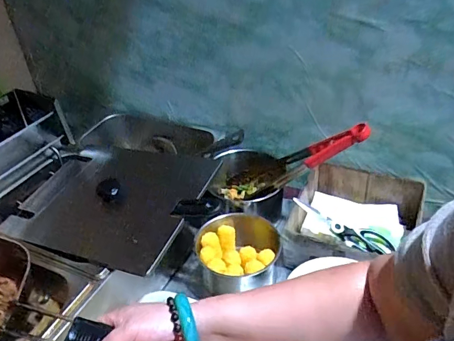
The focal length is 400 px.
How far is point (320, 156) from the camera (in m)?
0.75
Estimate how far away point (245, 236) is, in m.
0.69
